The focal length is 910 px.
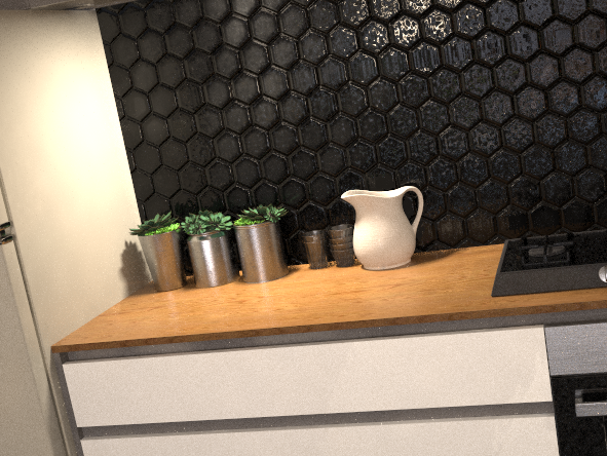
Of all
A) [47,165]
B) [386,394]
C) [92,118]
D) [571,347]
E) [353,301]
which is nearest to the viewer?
[571,347]

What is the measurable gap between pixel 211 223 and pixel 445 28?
848 mm

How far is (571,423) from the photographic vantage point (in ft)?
6.41

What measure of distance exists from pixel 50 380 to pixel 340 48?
116 cm

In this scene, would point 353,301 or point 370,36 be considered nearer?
point 353,301

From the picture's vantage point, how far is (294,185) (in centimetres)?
264

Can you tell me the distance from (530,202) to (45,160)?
1.29 meters

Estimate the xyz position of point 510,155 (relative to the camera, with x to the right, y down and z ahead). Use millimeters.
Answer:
(562, -196, 2449)

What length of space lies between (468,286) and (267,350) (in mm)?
502

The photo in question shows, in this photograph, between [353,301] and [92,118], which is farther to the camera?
[92,118]

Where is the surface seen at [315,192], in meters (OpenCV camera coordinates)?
(0.04, -0.10, 2.62)

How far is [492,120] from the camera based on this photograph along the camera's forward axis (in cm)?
244

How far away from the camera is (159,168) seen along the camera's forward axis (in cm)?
274

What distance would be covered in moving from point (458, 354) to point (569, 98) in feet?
2.66

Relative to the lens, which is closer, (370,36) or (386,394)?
(386,394)

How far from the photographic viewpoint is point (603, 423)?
194cm

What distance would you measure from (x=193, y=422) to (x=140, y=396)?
0.15m

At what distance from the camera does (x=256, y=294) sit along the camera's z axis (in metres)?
2.44

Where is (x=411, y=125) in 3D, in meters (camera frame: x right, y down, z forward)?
(0.30, -0.28, 2.51)

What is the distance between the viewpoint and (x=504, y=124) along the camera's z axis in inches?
95.9

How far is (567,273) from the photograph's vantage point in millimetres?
1986

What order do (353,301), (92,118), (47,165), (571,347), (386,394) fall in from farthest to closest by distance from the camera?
(92,118) > (47,165) > (353,301) > (386,394) > (571,347)

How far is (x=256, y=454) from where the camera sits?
2.19 m
